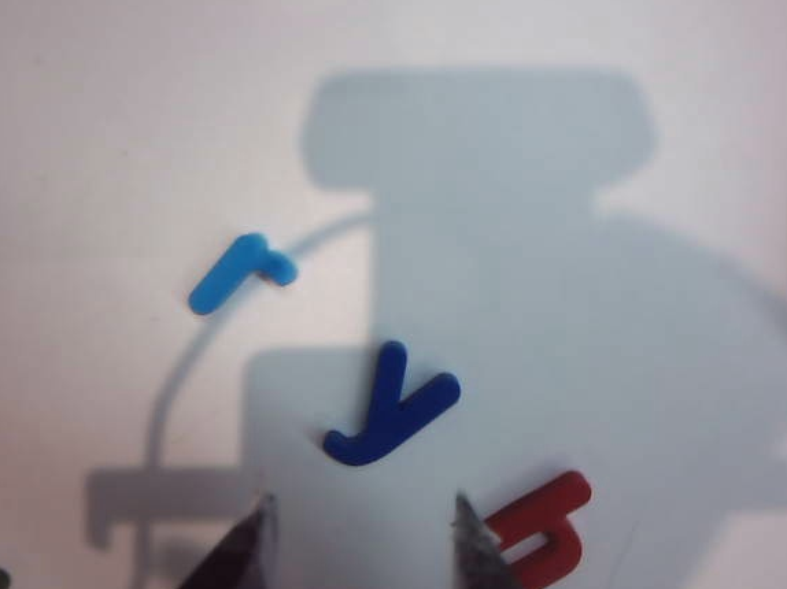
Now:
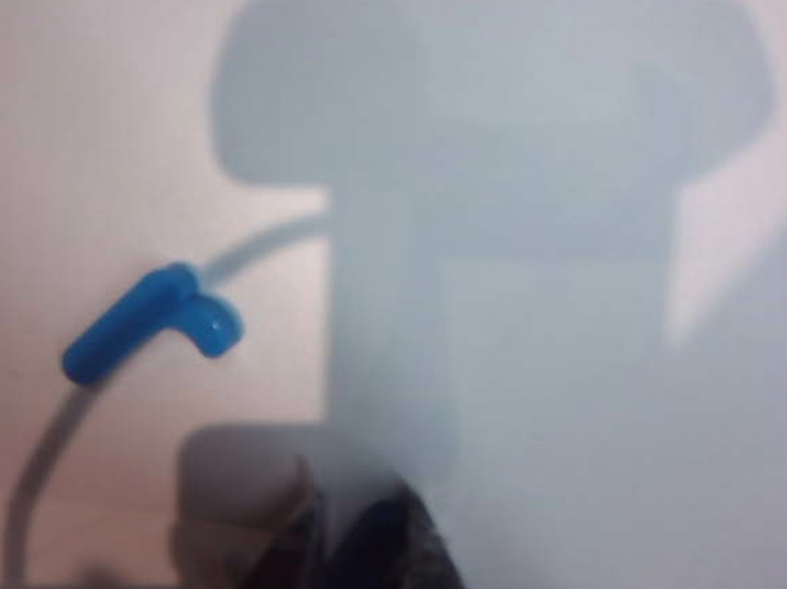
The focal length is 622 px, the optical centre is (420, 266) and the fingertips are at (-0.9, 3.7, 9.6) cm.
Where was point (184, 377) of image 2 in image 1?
[271, 315]
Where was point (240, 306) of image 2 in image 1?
[303, 265]
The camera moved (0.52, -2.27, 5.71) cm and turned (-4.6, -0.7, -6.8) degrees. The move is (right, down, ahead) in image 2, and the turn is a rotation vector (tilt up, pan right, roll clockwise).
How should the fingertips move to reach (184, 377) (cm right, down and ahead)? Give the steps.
Same point in image 1: (271, 315)
Lens distortion: small
Corrected for the turn = (271, 315) rotated by (4.6, 0.7, 6.8) degrees = (278, 248)
Shift in y = 248 - 377 = -129 px
Pixels from centre = 248 - 266 = -18 px
Depth = (focal length × move down - pixels from centre × move ahead) / shift = (622 × (-2.27) - (-18) × 5.71) / (-129) = (-1411.94 - (-102.78)) / (-129) = -1309.16 / (-129) = 10.1 cm
Right of the camera = (x - centre x) × depth / focal length = (184 - 420) × 10.1 / 622 = -3.8 cm
Down from the camera = (y - centre y) × depth / focal length = (377 - 266) × 10.1 / 622 = 1.8 cm
Offset = (right, down, depth) - fingertips = (-3.8, 1.8, 10.1) - (-0.9, 3.7, 9.6) = (-2.9, -1.9, 0.5) cm
Between the fingers? maybe
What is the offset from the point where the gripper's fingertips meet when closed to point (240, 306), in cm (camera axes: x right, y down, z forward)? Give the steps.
Same point in image 1: (303, 265)
Lens distortion: small
Corrected for the turn = (303, 265) rotated by (4.6, 0.7, 6.8) degrees = (314, 202)
Shift in y = 202 - 306 = -104 px
Pixels from centre = 202 - 266 = -64 px
Depth = (focal length × move down - pixels from centre × move ahead) / shift = (622 × (-2.27) - (-64) × 5.71) / (-104) = (-1411.94 - (-365.44)) / (-104) = -1046.5 / (-104) = 10.1 cm
Right of the camera = (x - centre x) × depth / focal length = (240 - 420) × 10.1 / 622 = -2.9 cm
Down from the camera = (y - centre y) × depth / focal length = (306 - 266) × 10.1 / 622 = 0.6 cm
Offset = (right, down, depth) - fingertips = (-2.9, 0.6, 10.1) - (-0.9, 3.7, 9.6) = (-2.0, -3.1, 0.5) cm
Between the fingers? no
